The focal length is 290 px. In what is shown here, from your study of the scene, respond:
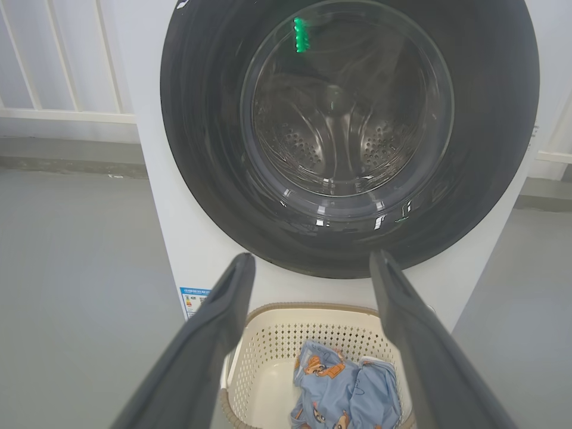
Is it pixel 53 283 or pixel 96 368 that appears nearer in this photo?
pixel 96 368

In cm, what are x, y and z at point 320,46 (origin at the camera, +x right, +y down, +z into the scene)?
(4.6, -22.3, 38.4)

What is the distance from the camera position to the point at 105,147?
138.3 cm

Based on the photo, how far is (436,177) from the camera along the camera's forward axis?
0.415 meters

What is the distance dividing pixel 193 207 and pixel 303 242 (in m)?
0.185

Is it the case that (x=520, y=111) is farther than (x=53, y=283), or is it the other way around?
(x=53, y=283)

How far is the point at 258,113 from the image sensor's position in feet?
1.419

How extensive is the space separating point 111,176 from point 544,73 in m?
1.489

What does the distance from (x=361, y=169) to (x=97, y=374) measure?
62.1cm

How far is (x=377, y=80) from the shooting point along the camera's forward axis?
1.318 ft

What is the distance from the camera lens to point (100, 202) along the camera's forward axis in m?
1.161

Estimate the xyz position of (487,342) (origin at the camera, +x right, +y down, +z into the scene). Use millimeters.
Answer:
(453, 291, 623)

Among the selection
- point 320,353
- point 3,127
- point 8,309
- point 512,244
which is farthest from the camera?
point 3,127

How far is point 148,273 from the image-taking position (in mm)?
828

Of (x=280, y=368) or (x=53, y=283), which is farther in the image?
(x=53, y=283)

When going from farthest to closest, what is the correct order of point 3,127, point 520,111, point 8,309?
point 3,127 > point 8,309 > point 520,111

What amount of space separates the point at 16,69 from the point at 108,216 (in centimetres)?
73.1

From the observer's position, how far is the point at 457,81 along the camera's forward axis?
345mm

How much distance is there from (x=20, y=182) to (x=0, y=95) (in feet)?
1.176

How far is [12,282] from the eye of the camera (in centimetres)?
79.9

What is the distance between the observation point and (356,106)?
433 millimetres

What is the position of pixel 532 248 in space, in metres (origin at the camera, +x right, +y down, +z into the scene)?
(0.839, 0.119, 0.917)

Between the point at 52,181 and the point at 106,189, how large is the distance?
0.249 m
